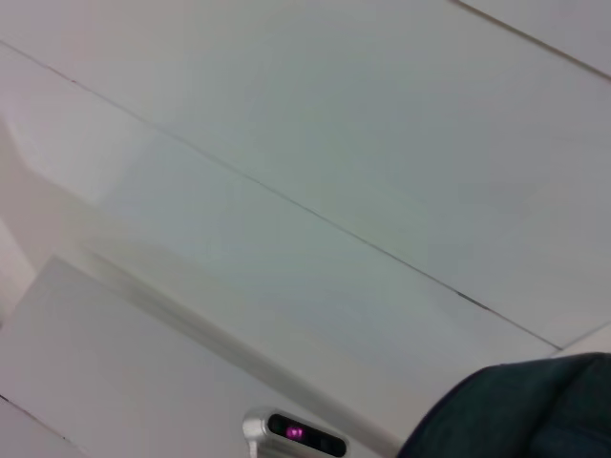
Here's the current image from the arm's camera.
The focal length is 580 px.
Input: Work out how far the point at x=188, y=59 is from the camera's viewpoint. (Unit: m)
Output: 0.653 meters.
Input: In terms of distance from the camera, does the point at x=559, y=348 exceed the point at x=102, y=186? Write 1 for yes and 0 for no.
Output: 0
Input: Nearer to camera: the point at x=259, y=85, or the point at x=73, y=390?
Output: The point at x=259, y=85.
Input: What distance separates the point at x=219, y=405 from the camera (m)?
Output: 1.297 meters.
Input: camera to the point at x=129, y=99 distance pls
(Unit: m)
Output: 0.774 meters.
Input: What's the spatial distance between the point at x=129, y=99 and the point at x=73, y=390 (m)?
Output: 0.822 meters.
